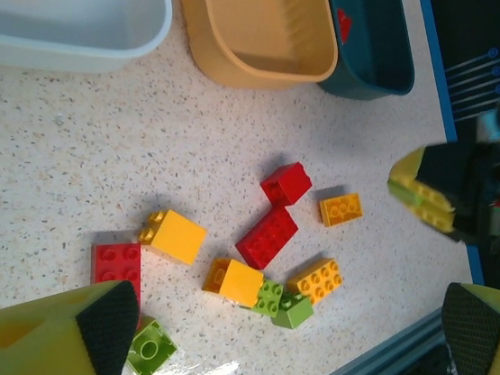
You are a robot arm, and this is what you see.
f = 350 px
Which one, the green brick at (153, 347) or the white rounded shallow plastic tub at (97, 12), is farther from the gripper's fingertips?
The white rounded shallow plastic tub
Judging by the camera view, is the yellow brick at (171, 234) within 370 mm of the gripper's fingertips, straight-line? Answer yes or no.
Yes
